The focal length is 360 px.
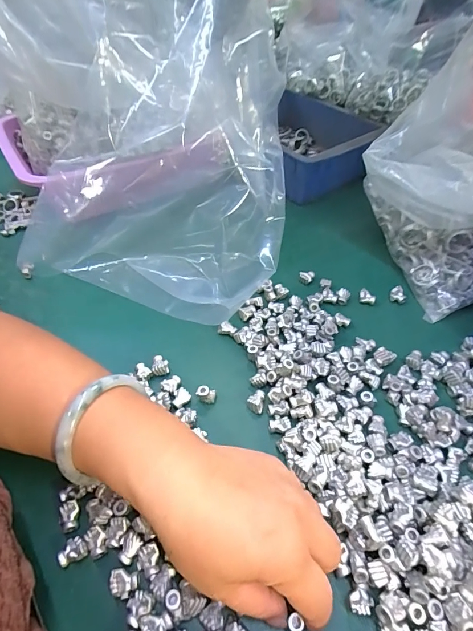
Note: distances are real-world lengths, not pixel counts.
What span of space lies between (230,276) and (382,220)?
202 millimetres

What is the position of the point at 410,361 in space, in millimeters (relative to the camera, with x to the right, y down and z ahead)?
(161, 43, 335)

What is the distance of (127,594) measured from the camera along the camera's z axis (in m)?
0.22

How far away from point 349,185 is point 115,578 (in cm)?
53.9

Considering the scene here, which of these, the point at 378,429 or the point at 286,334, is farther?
the point at 286,334

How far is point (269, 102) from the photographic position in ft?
1.39

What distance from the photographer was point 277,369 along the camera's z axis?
313 mm

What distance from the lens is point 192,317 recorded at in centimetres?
37.4

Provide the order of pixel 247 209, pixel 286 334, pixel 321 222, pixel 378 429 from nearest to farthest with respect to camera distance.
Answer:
1. pixel 378 429
2. pixel 286 334
3. pixel 247 209
4. pixel 321 222

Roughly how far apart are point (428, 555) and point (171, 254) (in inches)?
14.05

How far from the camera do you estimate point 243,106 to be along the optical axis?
399 millimetres

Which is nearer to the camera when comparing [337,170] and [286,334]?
[286,334]

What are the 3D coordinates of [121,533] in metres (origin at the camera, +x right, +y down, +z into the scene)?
(-0.075, 0.143, 0.237)

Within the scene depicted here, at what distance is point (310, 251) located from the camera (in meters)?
0.45

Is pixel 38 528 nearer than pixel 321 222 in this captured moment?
Yes

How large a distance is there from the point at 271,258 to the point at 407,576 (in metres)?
0.31

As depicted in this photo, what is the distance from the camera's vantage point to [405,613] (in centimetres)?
20.6

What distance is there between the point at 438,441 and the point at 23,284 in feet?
1.43

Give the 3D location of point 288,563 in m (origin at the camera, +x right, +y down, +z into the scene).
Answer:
(0.025, 0.118, 0.171)

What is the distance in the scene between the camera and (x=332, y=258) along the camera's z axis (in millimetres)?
447

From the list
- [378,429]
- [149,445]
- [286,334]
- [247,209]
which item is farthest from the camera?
[247,209]

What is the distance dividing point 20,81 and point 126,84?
0.12 metres

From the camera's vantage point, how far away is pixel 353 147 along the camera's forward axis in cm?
49.4
